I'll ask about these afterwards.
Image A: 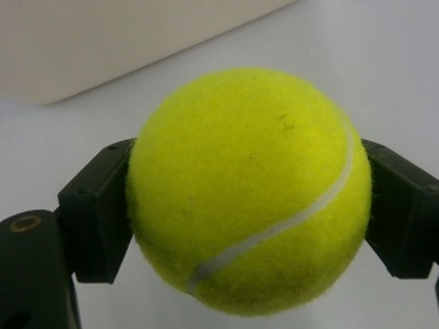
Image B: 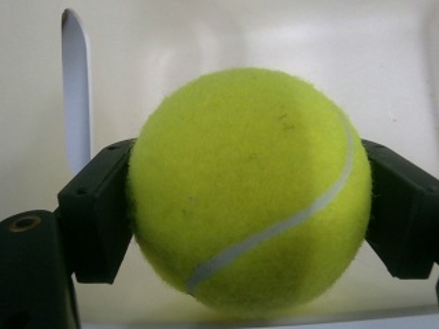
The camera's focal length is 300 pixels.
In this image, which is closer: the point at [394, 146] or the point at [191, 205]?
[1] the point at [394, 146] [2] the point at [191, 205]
[2]
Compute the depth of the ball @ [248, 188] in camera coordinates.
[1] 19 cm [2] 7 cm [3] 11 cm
[2]
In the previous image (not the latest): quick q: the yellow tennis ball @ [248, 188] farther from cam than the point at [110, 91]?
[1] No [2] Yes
[1]
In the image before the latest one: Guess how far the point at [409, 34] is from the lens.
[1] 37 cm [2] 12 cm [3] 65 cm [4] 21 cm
[4]
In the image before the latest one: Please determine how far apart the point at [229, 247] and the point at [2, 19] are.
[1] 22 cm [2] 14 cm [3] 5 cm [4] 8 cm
[2]
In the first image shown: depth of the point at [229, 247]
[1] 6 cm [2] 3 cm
[1]
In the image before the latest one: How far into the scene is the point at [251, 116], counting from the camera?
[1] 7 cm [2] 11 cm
[1]
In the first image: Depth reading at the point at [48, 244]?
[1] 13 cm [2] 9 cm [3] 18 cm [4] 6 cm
[4]
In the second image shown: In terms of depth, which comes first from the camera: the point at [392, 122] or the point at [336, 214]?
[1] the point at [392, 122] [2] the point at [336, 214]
[2]
